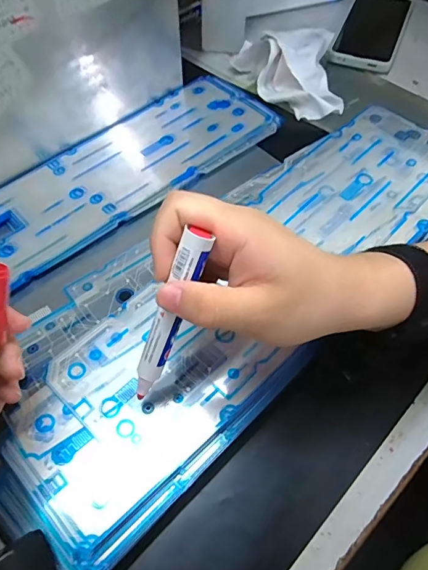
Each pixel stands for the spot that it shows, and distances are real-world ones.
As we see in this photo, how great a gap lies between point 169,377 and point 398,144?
12.44 inches

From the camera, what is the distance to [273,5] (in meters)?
0.624

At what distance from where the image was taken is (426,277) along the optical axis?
253mm

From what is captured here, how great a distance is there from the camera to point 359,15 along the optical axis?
66.5cm

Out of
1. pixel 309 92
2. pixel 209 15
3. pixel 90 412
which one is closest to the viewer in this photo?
pixel 90 412

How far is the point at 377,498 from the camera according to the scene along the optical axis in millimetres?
273

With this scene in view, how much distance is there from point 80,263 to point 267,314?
230mm

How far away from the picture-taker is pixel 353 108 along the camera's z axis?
50.5 centimetres

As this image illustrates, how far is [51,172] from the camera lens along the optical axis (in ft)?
1.440

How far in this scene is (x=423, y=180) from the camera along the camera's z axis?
1.286ft

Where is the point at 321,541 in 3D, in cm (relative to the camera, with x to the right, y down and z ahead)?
(7.1, 17.0, 25.9)

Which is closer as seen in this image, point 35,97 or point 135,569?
point 135,569

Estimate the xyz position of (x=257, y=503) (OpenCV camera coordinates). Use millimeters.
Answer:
(30, 150, 269)

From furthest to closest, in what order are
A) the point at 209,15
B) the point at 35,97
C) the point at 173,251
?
the point at 209,15, the point at 35,97, the point at 173,251

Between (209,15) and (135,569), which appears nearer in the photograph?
(135,569)

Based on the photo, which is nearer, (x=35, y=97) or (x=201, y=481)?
(x=201, y=481)

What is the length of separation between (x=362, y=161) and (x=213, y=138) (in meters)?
0.155

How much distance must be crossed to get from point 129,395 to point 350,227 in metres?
0.229

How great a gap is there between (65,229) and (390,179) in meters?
0.301

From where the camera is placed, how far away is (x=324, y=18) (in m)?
0.658

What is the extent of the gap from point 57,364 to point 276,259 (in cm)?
17.6

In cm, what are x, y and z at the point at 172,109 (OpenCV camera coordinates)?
(-4.7, -19.4, 49.4)

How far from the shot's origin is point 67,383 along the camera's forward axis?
282 mm
